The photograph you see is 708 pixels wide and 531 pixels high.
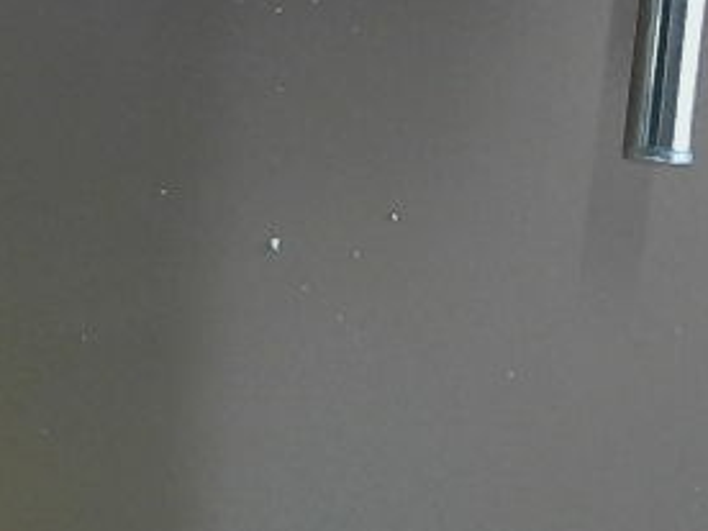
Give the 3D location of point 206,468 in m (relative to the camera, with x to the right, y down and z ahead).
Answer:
(-0.045, 0.061, 0.380)

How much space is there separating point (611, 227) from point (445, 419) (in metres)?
0.079

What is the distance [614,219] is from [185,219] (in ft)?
0.432

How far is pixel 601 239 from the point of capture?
365 millimetres

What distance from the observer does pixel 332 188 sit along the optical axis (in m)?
0.365

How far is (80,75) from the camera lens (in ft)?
1.185

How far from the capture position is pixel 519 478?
378mm

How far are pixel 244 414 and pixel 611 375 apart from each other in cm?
11.4

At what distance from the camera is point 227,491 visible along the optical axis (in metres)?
0.381

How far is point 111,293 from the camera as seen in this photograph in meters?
0.372

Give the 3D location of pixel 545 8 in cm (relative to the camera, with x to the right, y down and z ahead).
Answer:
(5.8, -7.8, 35.4)

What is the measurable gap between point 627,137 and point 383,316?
100 millimetres

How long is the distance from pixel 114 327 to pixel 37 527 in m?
0.066

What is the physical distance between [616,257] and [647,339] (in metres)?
0.028

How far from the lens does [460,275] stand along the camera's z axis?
368 millimetres

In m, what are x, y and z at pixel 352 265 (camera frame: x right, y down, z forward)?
(0.000, 0.000, 0.368)

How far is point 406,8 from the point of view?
0.356 metres

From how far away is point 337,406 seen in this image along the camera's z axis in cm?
37.6
